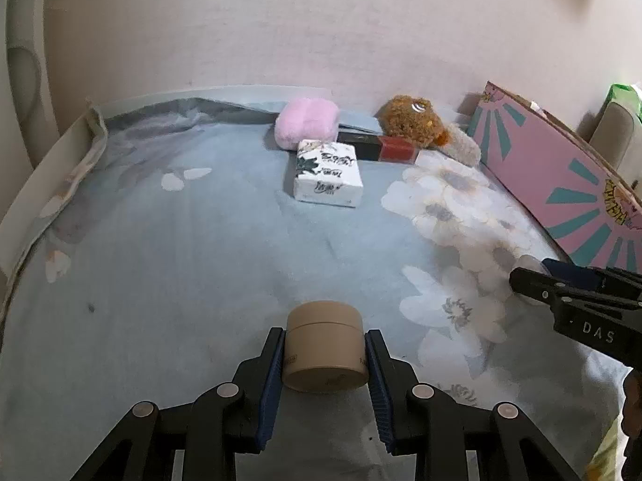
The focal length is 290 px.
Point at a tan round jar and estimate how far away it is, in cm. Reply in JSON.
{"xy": [325, 352], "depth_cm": 10.1}
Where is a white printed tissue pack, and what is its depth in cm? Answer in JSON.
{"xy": [328, 179], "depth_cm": 20.2}
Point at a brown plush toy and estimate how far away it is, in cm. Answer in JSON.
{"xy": [412, 119], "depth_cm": 29.1}
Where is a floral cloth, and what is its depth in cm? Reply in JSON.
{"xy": [161, 258], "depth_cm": 15.9}
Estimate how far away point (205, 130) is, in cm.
25.6
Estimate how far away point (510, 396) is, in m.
0.140
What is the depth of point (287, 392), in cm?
12.7
